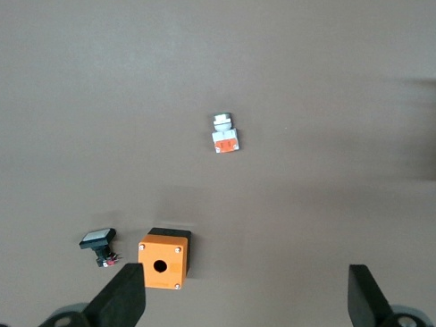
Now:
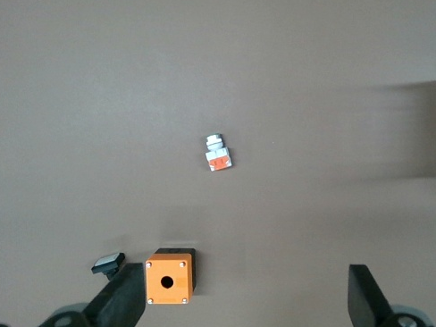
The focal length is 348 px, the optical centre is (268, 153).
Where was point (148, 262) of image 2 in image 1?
[142, 244]
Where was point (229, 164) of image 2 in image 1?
[236, 148]
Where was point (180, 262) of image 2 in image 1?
[176, 247]
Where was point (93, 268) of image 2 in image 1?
[81, 243]
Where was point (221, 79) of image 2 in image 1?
[235, 52]
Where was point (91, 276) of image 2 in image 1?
[79, 251]
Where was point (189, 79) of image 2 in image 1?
[200, 47]
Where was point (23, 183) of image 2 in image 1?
[7, 145]
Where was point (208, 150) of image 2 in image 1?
[215, 130]
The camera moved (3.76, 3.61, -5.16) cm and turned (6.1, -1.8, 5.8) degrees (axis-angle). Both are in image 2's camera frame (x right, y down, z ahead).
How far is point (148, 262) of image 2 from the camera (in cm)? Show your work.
Same point in image 1: (142, 244)
Lens distortion: small
Without the rotation = (142, 244) rotated by (-6.1, 1.8, -5.8) degrees = (162, 296)
Disparity in y = 296 − 262 = 34 px
Pixels from centre = 296 − 153 = 143 px
Depth = (focal length × move down − pixels from centre × move ahead) ÷ disparity = (348 × 3.61 − 143 × (-5.16)) ÷ 34 = (1256.28 − (-737.88)) ÷ 34 = 1994.16 ÷ 34 = 58.7 cm
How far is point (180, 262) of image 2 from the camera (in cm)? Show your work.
Same point in image 1: (176, 247)
Lens distortion: small
Without the rotation = (176, 247) rotated by (-6.1, 1.8, -5.8) degrees = (197, 296)
Disparity in y = 296 − 262 = 34 px
Pixels from centre = 296 − 153 = 143 px
Depth = (focal length × move down − pixels from centre × move ahead) ÷ disparity = (348 × 3.61 − 143 × (-5.16)) ÷ 34 = (1256.28 − (-737.88)) ÷ 34 = 1994.16 ÷ 34 = 58.7 cm
